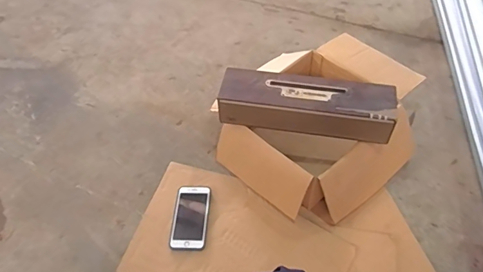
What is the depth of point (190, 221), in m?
0.890
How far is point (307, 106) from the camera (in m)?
0.831
